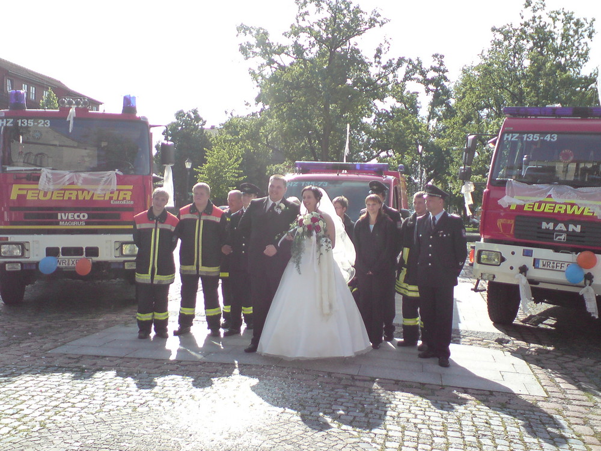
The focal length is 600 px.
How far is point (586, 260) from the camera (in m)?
6.945
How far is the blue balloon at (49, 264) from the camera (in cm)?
836.7
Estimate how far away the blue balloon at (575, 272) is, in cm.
697.7
